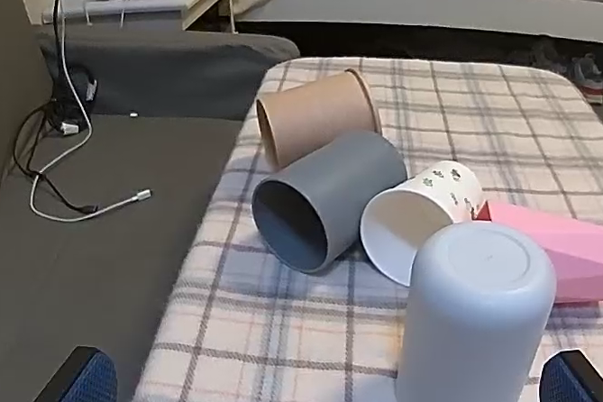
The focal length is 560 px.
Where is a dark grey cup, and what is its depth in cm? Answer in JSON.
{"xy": [324, 202], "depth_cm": 35.5}
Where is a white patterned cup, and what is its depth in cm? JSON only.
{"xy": [420, 214], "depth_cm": 35.0}
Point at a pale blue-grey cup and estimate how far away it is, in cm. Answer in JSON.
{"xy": [473, 332], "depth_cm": 23.0}
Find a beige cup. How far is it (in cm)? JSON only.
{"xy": [315, 116], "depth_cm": 44.3}
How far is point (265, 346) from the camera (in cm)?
33.1
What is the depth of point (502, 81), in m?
0.664
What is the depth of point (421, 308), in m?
0.246
